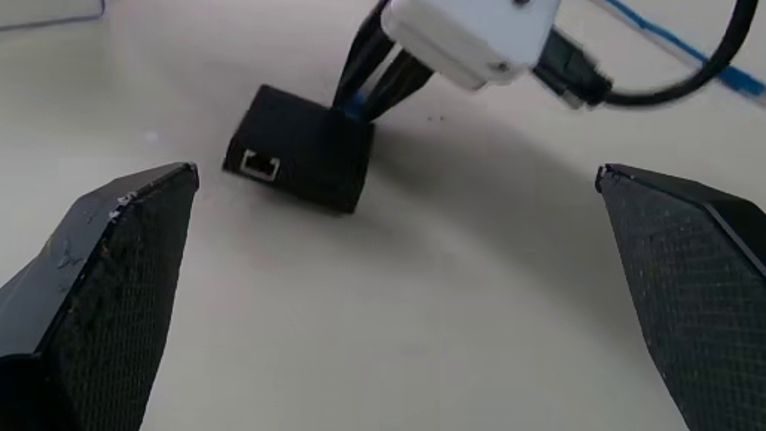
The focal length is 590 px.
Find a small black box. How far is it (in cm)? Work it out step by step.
Pixel: (293, 144)
Opposite edges: (240, 127), (367, 171)
Span in the image = √((367 − 240)² + (171 − 127)²) = 134 px
Real span ≈ 5.3 cm
Depth = focal length × real span ÷ span in the image = 590 × 5.3 ÷ 134 = 23.3 cm
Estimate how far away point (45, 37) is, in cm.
27.7
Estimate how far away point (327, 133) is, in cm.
24.4
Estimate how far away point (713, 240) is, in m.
0.07
